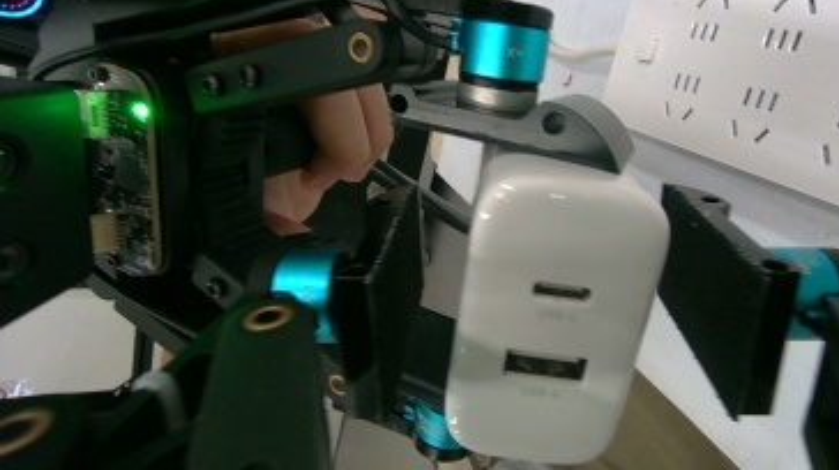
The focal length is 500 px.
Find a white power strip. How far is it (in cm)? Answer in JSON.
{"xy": [796, 70], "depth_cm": 19.8}
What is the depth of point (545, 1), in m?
0.427
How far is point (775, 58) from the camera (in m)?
0.207
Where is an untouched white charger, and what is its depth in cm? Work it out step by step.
Position in the image: (568, 240)
Edges: (461, 294), (642, 332)
Size in pixels = sqrt((642 - 461)^2 + (332 - 294)^2) = 185 px
Physical size: about 2.2 cm
Depth = focal length * physical size / size in pixels = 500 * 2.2 / 185 = 5.9 cm
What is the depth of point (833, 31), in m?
0.188
